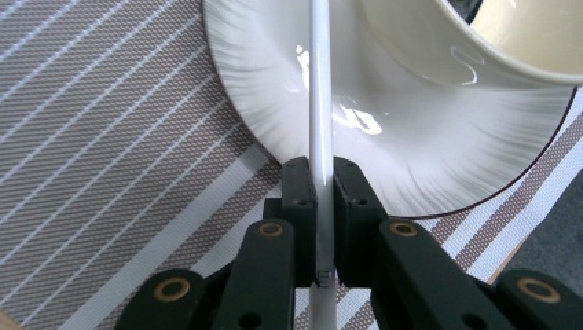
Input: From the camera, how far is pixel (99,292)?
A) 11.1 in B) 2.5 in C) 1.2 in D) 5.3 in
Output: D) 5.3 in
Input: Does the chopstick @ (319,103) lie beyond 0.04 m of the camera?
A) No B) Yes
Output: B) Yes
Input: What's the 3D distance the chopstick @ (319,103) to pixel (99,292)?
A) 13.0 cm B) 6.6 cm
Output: A) 13.0 cm
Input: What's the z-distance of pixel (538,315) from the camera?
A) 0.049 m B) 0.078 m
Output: A) 0.049 m
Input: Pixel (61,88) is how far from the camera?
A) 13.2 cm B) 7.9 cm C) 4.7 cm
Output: A) 13.2 cm
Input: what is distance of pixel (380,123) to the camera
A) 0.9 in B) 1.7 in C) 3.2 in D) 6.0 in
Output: D) 6.0 in
